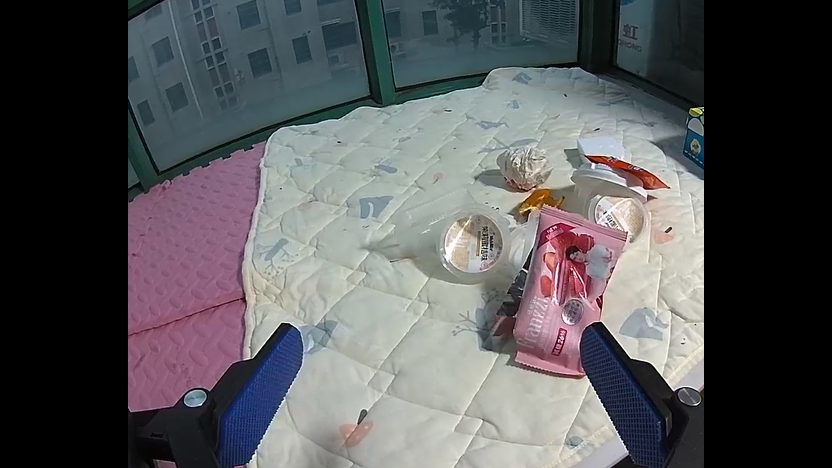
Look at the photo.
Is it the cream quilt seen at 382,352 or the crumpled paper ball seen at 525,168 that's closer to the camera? The cream quilt
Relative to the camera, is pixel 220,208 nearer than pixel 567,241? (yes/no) No
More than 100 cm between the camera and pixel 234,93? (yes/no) No
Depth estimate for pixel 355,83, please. 71.3 cm
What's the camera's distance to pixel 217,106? 63.0 cm
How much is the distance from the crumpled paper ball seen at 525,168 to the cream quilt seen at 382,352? 26.4 cm
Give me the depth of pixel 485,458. 19.3 cm
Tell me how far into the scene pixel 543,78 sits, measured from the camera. 72.4 cm
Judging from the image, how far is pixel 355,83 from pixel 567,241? 62.6 cm
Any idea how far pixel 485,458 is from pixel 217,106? 78.4 cm
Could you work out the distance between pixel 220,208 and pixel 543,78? 74.2 cm
